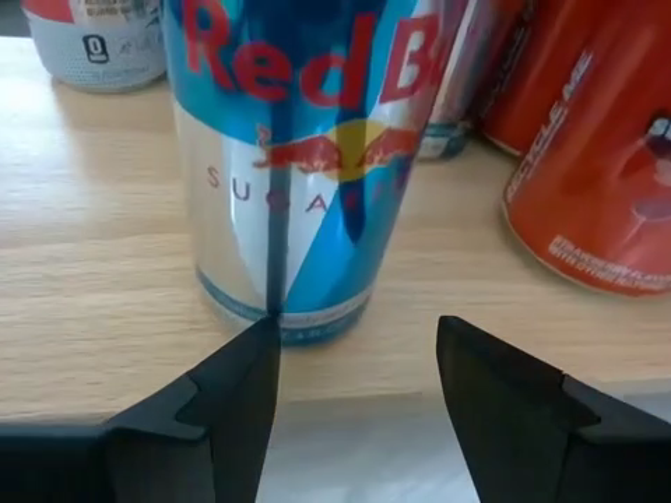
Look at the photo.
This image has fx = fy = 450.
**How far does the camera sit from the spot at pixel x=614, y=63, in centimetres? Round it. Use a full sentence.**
Measured from the camera, the spot at pixel x=614, y=63 is 12 centimetres away.

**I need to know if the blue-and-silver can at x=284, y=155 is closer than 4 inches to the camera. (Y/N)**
Y

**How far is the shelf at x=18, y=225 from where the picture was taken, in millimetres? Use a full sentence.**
From the viewpoint of this photo, the shelf at x=18, y=225 is 138 millimetres away.

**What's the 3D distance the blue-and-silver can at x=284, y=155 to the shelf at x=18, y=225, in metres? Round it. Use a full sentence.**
A string stretched from the blue-and-silver can at x=284, y=155 to the shelf at x=18, y=225 would measure 0.11 metres.

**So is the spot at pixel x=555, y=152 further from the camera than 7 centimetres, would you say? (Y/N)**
Y

